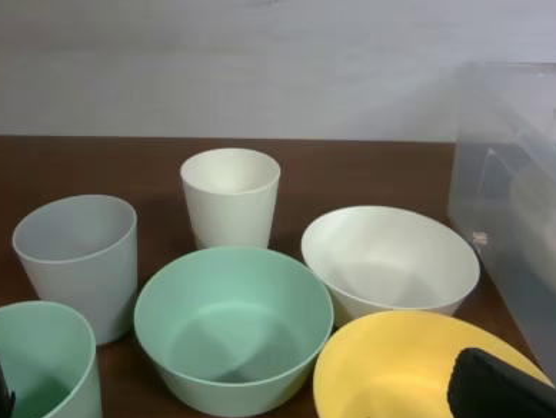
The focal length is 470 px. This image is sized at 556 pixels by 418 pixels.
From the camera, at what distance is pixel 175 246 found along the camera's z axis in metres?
0.410

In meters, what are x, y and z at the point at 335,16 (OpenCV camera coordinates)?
(0.065, -0.226, 0.553)

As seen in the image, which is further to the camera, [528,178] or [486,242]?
[486,242]

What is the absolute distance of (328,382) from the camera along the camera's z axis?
0.819 ft

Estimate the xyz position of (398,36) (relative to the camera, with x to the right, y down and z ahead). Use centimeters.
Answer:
(14.0, -20.4, 56.4)

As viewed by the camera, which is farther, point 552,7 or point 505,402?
point 552,7

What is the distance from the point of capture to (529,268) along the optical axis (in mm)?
307

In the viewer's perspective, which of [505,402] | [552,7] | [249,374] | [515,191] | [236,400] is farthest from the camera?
[552,7]

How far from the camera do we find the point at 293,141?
0.621m

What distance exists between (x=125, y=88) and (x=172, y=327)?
39.8 centimetres

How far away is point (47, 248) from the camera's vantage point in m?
0.297

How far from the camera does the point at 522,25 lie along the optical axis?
1.827 ft

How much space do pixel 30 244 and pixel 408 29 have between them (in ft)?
1.565

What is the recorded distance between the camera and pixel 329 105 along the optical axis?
60.5 centimetres

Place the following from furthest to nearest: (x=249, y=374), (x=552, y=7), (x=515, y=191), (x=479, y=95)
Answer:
(x=552, y=7)
(x=479, y=95)
(x=515, y=191)
(x=249, y=374)

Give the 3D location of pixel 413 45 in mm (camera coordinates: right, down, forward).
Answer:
(160, -195, 569)

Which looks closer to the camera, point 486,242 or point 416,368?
point 416,368

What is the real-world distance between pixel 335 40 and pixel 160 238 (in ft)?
1.061

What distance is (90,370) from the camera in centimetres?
18.7

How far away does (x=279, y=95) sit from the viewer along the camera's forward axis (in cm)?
59.9

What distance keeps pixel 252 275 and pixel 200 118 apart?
1.119 feet

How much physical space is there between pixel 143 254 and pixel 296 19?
0.337 meters

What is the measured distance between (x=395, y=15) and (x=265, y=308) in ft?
1.299
